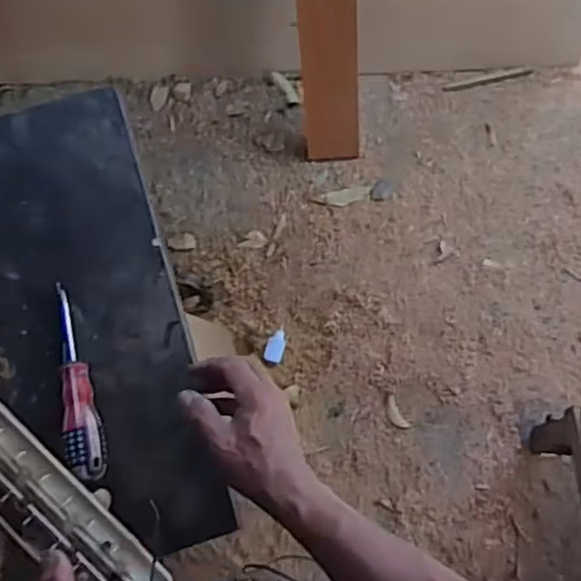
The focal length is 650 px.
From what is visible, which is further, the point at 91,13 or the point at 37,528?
the point at 91,13

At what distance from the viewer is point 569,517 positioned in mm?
1405

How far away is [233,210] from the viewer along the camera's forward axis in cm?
165.6

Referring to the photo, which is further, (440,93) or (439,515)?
(440,93)

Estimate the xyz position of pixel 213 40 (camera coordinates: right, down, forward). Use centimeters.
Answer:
(-20.6, -68.6, 179.0)

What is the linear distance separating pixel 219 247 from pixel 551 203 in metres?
0.83

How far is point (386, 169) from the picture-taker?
64.92 inches

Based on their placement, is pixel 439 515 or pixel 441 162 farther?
pixel 441 162

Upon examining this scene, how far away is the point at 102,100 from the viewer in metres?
0.74

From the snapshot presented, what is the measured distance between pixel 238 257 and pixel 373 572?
1210 millimetres

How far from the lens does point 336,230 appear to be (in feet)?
5.33

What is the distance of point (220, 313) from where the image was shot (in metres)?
1.61

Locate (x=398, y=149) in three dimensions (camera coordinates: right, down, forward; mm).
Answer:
(280, -363, 1660)

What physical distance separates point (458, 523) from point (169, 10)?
147.3cm

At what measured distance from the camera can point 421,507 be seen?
1.46 m

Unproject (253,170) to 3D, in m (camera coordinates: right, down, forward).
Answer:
(-0.092, -0.308, 1.679)

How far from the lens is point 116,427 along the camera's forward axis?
2.115 feet

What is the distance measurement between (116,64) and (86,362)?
1360 millimetres

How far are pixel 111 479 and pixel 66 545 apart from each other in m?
0.22

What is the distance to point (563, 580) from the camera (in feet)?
4.56

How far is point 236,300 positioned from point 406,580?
3.892 ft

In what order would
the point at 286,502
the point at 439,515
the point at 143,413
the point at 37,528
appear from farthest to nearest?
the point at 439,515, the point at 143,413, the point at 286,502, the point at 37,528

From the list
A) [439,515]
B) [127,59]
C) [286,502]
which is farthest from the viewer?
[127,59]
